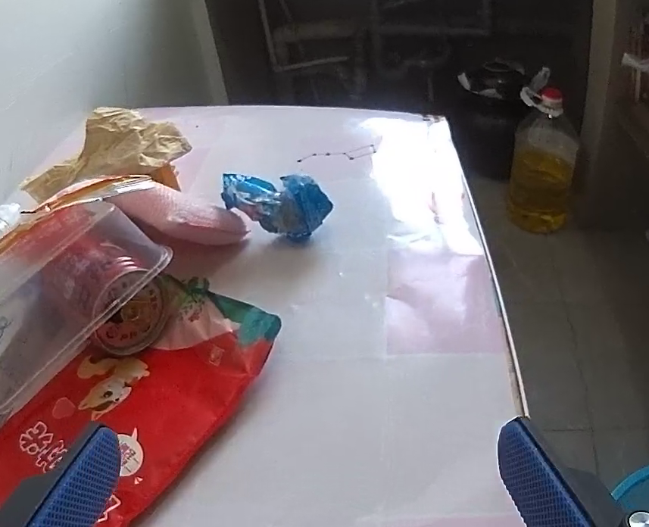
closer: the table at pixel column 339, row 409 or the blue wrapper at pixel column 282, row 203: the table
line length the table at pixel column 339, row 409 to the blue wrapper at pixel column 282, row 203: 0.166 m
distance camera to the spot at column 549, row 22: 1.167 m
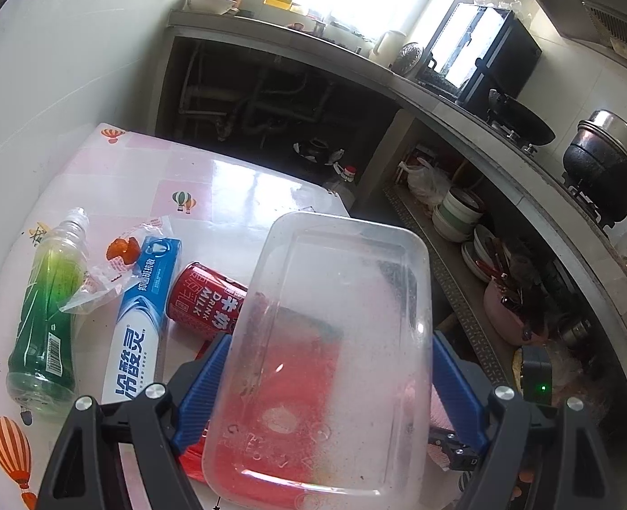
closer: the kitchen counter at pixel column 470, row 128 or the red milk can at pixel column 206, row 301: the red milk can
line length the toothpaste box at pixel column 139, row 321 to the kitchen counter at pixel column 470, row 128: 0.836 m
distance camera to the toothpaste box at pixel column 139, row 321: 0.210 m
